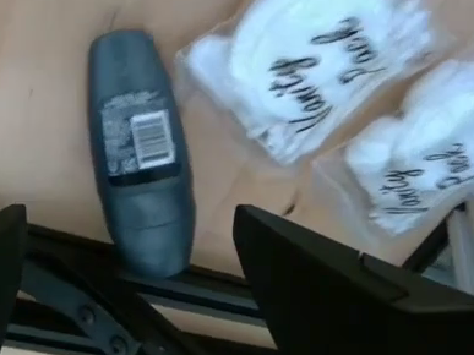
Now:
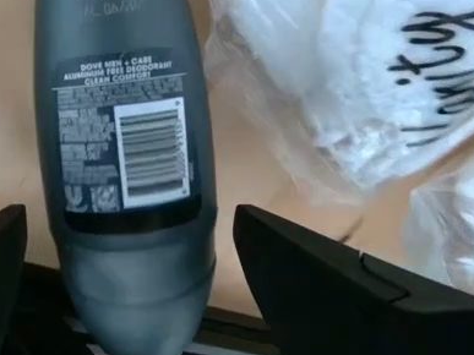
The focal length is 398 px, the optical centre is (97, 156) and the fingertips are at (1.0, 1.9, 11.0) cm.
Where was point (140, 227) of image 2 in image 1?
[149, 179]
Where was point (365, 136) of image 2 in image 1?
[273, 129]
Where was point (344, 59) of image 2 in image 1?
[247, 87]
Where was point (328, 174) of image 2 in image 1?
[262, 156]
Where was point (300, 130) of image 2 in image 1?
[237, 129]
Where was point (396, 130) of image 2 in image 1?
[287, 123]
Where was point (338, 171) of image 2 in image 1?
[267, 154]
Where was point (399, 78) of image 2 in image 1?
[277, 94]
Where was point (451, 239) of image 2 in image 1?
[359, 200]
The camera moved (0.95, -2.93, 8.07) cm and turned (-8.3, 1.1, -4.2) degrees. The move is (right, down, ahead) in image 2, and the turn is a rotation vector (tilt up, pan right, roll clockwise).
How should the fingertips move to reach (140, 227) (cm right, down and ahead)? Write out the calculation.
Match in image 1: (149, 179)
Lens distortion: small
Without the rotation = (149, 179) rotated by (8.3, -1.1, 4.2) degrees = (142, 125)
Shift in y = 125 - 227 = -102 px
Pixels from centre = 125 - 156 = -31 px
Depth = (focal length × move down - pixels from centre × move ahead) / shift = (398 × (-2.93) - (-31) × 8.07) / (-102) = (-1166.14 - (-250.17)) / (-102) = -915.97 / (-102) = 9.0 cm
Right of the camera = (x - centre x) × depth / focal length = (140 - 97) × 9.0 / 398 = 1.0 cm
Down from the camera = (y - centre y) × depth / focal length = (227 - 156) × 9.0 / 398 = 1.6 cm
Offset = (right, down, depth) - fingertips = (1.0, 1.6, 9.0) - (1.0, 1.9, 11.0) = (0.0, -0.3, -2.0) cm
Between the fingers? yes
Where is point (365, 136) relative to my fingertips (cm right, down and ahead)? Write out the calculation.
Match in image 1: (273, 129)
Lens distortion: small
Without the rotation = (273, 129) rotated by (8.3, -1.1, 4.2) degrees = (271, 84)
Shift in x = 271 - 365 = -94 px
Pixels from centre = 271 - 97 = 174 px
Depth = (focal length × move right - pixels from centre × move ahead) / shift = (398 × 0.95 - 174 × 8.07) / (-94) = (378.1 - 1404.18) / (-94) = -1026.08 / (-94) = 10.9 cm
Right of the camera = (x - centre x) × depth / focal length = (365 - 97) × 10.9 / 398 = 7.3 cm
Down from the camera = (y - centre y) × depth / focal length = (136 - 156) × 10.9 / 398 = -0.5 cm
Offset = (right, down, depth) - fingertips = (7.3, -0.5, 10.9) - (1.0, 1.9, 11.0) = (6.3, -2.4, -0.1) cm
Between the fingers? no
